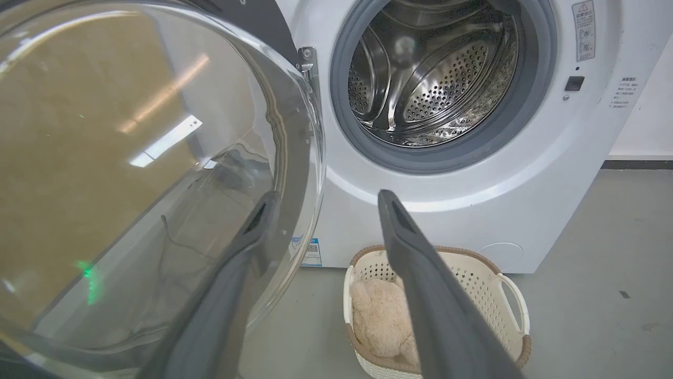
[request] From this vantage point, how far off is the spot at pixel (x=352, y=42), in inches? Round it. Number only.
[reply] 15
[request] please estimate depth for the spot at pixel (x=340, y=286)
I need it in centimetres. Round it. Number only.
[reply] 66
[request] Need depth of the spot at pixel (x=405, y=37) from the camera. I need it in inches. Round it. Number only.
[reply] 27
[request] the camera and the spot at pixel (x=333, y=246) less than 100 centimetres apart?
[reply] Yes
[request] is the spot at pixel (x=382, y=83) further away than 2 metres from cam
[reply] No
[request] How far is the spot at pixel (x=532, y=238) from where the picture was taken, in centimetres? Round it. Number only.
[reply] 54
